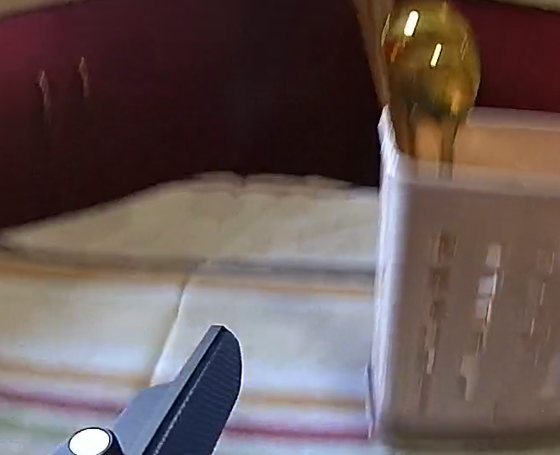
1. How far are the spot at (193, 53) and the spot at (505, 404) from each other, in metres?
About 0.752 m
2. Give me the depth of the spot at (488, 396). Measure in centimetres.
About 20.8 cm
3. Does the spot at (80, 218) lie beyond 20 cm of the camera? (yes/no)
Yes
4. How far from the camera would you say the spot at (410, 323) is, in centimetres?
About 19.3 cm
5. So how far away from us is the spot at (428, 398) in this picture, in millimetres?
About 214 mm
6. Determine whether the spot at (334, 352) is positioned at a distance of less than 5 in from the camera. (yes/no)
No
